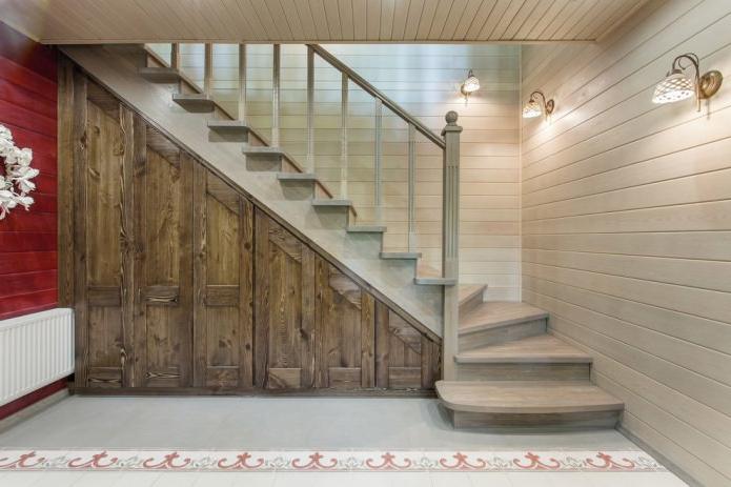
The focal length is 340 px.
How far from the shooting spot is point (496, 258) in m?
3.49

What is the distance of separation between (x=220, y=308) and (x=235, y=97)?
215cm

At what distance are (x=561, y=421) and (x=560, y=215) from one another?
4.99 feet

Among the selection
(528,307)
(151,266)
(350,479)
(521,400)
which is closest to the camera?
(350,479)

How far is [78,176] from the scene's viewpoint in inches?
101

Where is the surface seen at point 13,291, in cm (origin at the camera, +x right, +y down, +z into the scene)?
(-230, 32, 223)

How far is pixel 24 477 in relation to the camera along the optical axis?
1756 millimetres

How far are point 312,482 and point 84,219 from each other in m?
2.45

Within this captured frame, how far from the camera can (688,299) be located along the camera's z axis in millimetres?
1694

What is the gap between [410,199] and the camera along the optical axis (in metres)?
2.58

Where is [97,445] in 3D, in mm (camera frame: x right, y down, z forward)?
(-1569, 1181, 1997)

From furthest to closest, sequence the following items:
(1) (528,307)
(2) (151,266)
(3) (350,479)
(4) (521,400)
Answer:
(1) (528,307), (2) (151,266), (4) (521,400), (3) (350,479)

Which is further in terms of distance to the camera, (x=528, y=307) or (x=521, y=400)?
(x=528, y=307)

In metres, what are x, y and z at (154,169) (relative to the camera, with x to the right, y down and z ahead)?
(-1.58, -0.55, 2.56)

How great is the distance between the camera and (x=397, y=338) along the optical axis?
256 cm

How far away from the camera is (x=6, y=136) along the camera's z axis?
2068mm

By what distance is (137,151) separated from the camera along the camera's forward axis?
2.55m

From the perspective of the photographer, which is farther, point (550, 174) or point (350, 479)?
point (550, 174)

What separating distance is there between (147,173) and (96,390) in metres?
1.68

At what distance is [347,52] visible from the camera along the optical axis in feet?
11.4

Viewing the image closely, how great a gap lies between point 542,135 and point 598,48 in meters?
0.81

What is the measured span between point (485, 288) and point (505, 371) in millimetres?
1055

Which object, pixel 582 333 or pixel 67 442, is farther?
pixel 582 333
